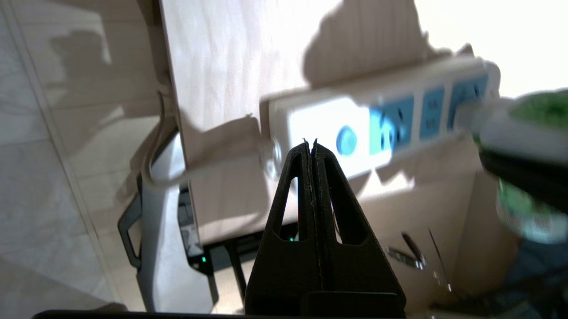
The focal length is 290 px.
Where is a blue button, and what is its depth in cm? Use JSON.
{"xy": [346, 141], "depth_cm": 16.8}
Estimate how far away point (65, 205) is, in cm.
83.3
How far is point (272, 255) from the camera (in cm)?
7.8
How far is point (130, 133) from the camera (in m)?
0.828
